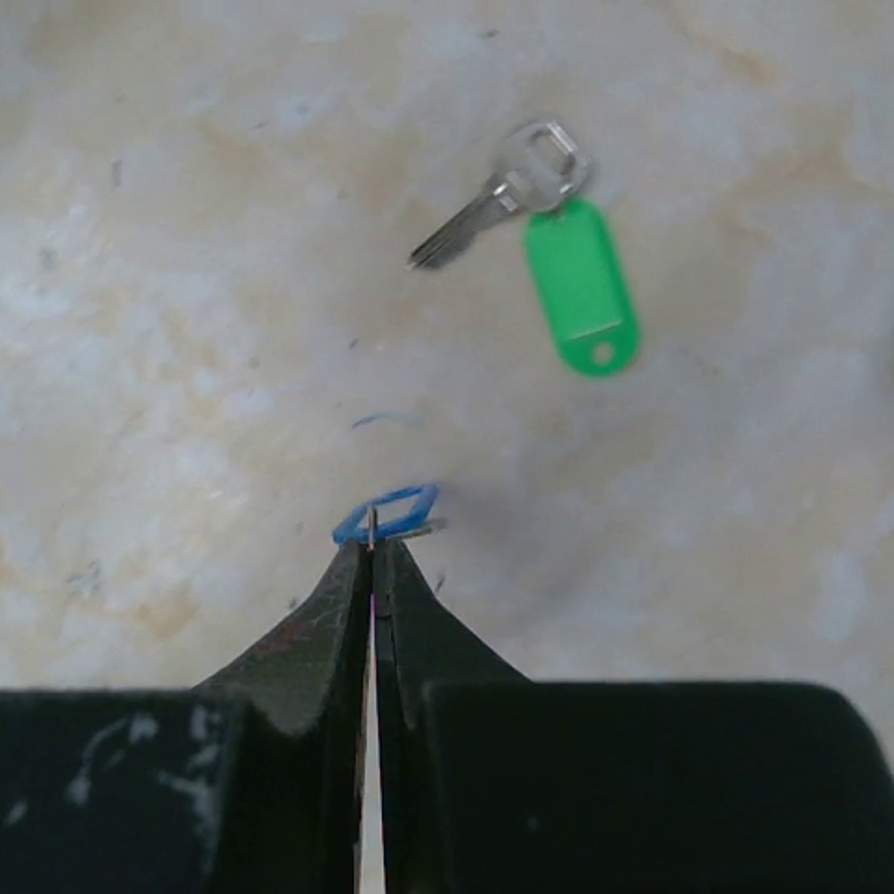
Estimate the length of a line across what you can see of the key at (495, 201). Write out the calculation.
True size ≈ 5.4 cm
Edges: (412, 268), (572, 140)
Size in pixels = √((572 - 412)² + (268 - 140)²) = 205 px
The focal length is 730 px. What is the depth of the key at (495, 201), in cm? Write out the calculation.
Depth = focal length · true size / size in pixels = 730 · 5.4 / 205 = 19.2 cm
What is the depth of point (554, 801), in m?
0.04
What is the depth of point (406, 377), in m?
0.20
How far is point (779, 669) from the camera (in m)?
0.20
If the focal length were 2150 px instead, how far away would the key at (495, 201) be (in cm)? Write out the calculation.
Depth = focal length · true size / size in pixels = 2150 · 5.4 / 205 = 56.6 cm
